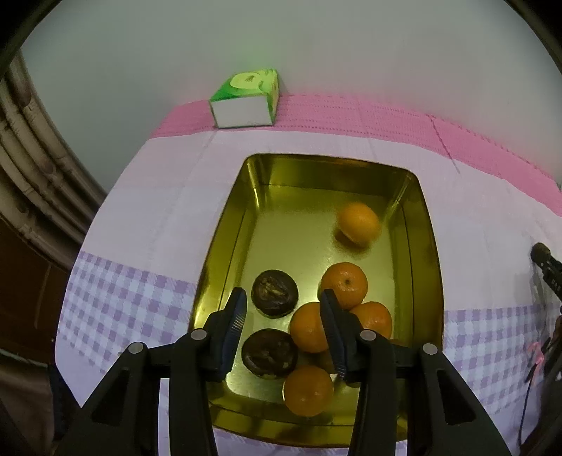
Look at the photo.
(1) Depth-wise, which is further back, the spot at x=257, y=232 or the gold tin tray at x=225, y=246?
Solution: That's the spot at x=257, y=232.
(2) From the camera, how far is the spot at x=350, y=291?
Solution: Roughly 5.9 in from the viewpoint.
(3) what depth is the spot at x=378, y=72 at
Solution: Maybe 11.3 in.
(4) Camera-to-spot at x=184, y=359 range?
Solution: Approximately 2.3 in.
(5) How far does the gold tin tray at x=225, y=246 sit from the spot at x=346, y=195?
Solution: They're about 5.5 in apart.
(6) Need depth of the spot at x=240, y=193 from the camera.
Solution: It's about 7.9 in away.
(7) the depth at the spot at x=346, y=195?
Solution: It's 9.0 in away.
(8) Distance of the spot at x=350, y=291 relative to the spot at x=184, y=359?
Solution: About 4.9 in apart.
